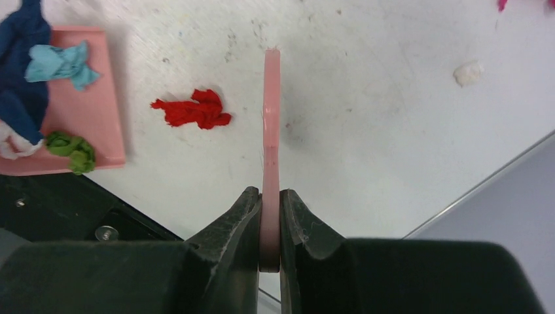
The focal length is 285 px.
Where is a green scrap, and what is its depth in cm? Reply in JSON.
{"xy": [72, 149], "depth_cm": 28.5}
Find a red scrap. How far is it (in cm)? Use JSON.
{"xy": [193, 111], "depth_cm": 31.0}
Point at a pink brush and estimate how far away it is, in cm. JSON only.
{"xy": [271, 130], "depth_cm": 16.0}
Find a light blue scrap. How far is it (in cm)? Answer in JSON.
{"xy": [63, 63], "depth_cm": 25.3}
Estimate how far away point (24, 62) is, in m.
0.242
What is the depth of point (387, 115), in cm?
34.2
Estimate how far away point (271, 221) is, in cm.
12.1
